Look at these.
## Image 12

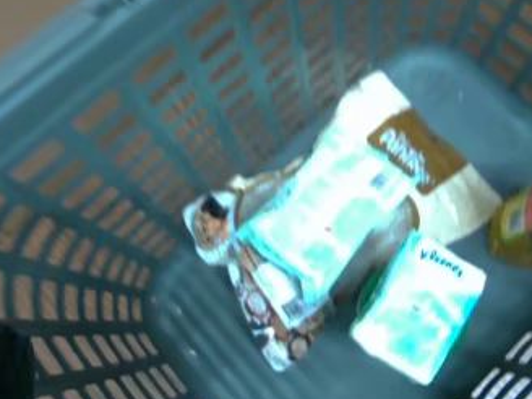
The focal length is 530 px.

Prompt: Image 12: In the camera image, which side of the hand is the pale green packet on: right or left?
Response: right

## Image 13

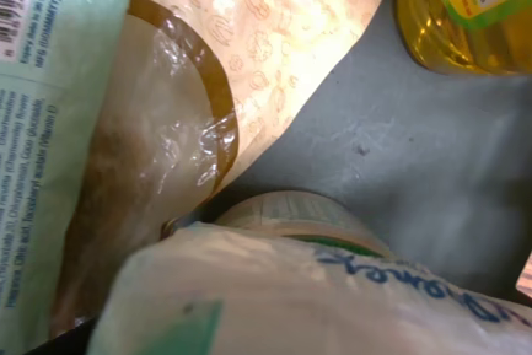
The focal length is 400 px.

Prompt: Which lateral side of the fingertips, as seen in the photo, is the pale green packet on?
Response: left

